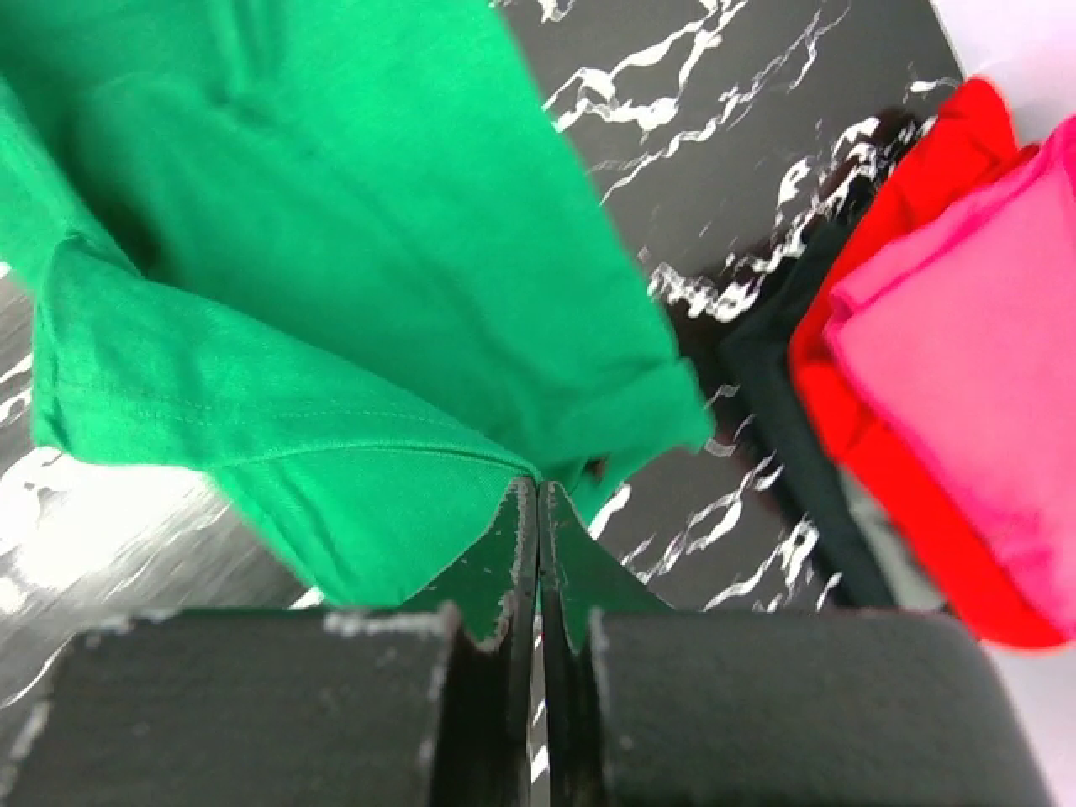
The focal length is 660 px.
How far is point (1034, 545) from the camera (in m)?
0.295
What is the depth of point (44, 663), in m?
0.285
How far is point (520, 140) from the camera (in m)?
0.310
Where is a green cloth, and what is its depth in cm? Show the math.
Location: (311, 244)
Opposite edges: (36, 302), (651, 302)
Apparent span = 651 - 36 = 615 px
Physical span ≈ 25.9 cm
Distance from the camera = focal length · physical span / apparent span = 660 · 25.9 / 615 = 27.8 cm
